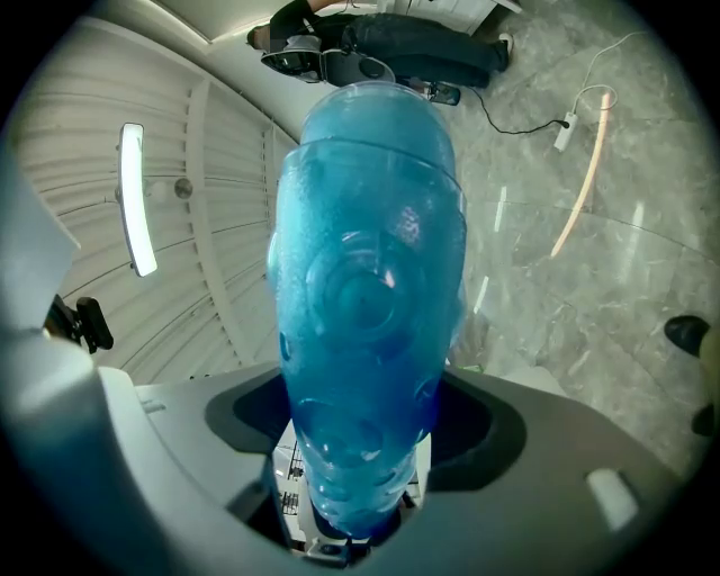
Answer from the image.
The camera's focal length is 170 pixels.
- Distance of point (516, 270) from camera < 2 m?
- Yes.
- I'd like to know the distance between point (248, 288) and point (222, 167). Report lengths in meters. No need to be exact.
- 1.93 m.
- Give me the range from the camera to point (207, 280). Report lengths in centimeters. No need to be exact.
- 166 cm.
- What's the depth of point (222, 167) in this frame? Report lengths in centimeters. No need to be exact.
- 171 cm.
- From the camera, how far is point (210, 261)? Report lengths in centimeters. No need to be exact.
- 168 cm.
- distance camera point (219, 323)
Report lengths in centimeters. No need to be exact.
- 188 cm.
